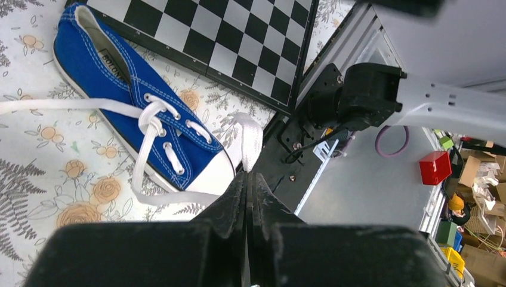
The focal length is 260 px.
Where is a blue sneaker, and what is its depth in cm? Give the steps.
Pixel: (167, 140)
Edge pixels: (57, 33), (202, 197)
Apparent size = sqrt((202 - 57)^2 + (197 - 33)^2) = 219 px
Physical size ≈ 22.1 cm
Depth = focal length * physical size / apparent size = 260 * 22.1 / 219 = 26.2 cm
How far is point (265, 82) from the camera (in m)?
0.391
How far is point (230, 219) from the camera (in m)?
0.079
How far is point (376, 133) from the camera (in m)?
0.572
